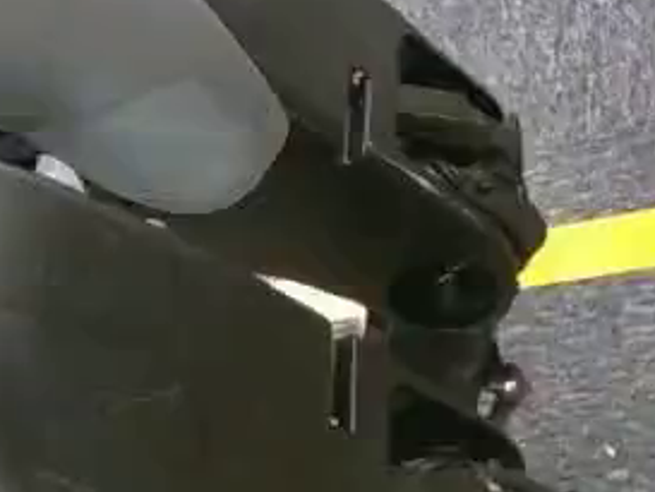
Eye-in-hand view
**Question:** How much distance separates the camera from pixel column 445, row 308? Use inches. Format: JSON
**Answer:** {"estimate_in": 17}

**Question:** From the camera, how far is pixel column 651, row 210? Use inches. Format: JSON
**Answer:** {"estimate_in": 34}

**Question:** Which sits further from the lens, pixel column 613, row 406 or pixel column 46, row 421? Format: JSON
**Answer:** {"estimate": "pixel column 613, row 406"}

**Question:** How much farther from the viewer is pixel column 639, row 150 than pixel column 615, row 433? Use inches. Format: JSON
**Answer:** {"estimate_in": 6}

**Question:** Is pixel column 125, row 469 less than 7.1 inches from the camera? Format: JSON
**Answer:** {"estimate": false}

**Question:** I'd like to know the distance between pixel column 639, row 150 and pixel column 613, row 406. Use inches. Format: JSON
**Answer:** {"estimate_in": 10}

